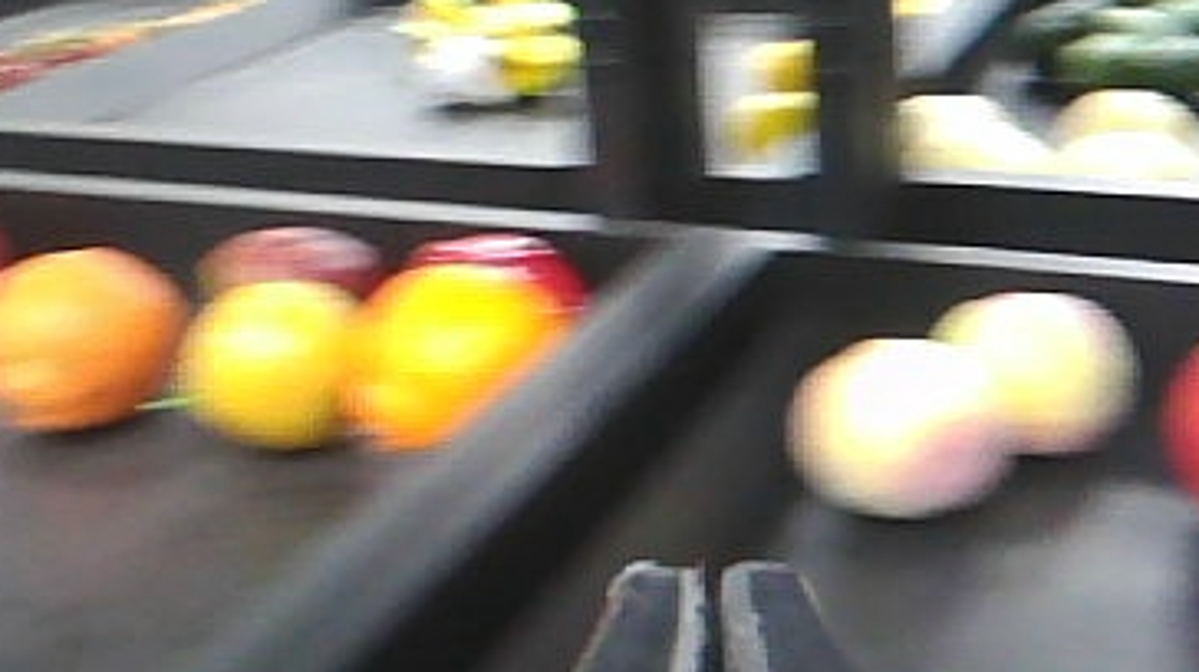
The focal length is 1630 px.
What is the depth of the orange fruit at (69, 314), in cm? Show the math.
Physical size ~ 9.1 cm
Opposite edges: (69, 252), (69, 429)
Size in the image = 429 - 252 = 177 px
Depth = focal length * physical size / size in the image = 1630 * 9.1 / 177 = 83.8 cm
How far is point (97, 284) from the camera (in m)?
0.823
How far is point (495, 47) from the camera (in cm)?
140.2
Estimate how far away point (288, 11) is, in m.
1.680
